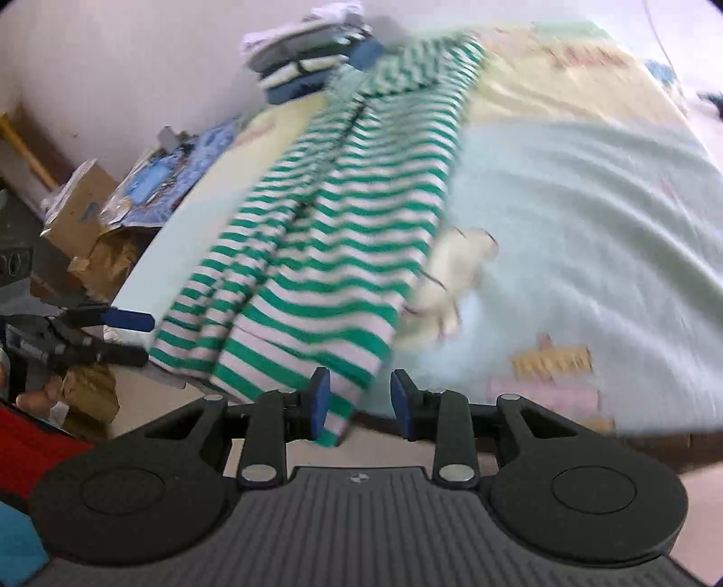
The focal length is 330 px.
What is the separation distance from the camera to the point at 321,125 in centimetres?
42.3

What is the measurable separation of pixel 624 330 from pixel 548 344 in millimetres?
44

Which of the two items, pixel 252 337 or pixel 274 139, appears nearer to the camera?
pixel 252 337

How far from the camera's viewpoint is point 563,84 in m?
0.29

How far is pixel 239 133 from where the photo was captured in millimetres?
797

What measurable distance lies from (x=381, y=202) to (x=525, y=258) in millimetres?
120

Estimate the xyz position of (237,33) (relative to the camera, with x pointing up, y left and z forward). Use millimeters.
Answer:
(728, 339, 690)

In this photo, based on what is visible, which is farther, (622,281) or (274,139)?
(274,139)

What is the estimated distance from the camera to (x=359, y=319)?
0.19 m

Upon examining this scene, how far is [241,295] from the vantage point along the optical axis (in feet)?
0.85

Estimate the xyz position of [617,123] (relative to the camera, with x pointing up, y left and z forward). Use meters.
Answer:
(0.159, -0.245, 0.215)

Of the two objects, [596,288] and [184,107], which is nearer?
[596,288]

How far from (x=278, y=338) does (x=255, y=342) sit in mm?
16

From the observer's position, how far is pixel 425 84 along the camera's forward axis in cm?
34.9

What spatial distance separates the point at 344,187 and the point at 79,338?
24.8 cm

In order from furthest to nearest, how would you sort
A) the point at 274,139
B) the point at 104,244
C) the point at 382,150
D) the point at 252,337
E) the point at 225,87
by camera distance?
the point at 104,244 → the point at 225,87 → the point at 274,139 → the point at 382,150 → the point at 252,337

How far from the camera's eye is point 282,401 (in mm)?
84

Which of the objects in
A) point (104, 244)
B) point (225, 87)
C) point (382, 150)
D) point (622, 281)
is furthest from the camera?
point (104, 244)

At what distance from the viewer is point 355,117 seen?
37.6 centimetres

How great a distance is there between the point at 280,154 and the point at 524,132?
350 millimetres

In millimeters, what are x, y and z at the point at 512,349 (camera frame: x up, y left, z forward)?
(-30, -80, 159)

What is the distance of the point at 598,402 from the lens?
0.12 metres

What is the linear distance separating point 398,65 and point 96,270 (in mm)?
1311
